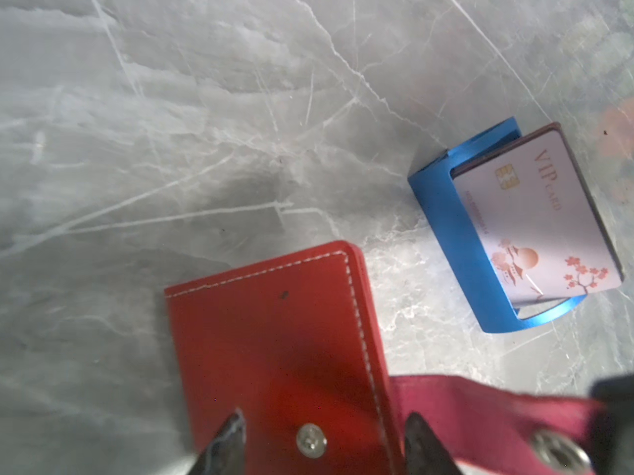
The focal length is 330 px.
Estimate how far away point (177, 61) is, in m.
0.140
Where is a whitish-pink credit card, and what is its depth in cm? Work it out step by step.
Position in the image: (521, 193)
Opposite edges: (503, 147), (568, 297)
Size in pixels = √((568 − 503)² + (297 − 147)²) = 163 px
Real size ≈ 8.8 cm
Distance from the camera = focal length × real size / size in pixels = 330 × 8.8 / 163 = 17.8 cm
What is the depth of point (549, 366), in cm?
23.9
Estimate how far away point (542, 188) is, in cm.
17.2
